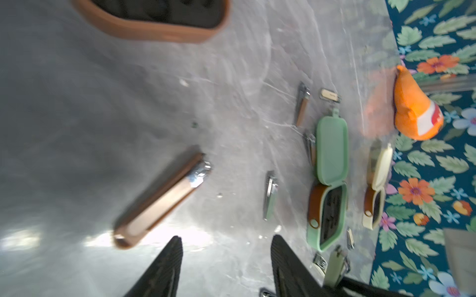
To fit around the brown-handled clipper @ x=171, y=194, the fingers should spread two centimetres.
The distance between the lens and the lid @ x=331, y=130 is thirty centimetres.
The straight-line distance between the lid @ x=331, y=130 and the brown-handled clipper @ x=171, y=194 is twenty-nine centimetres.
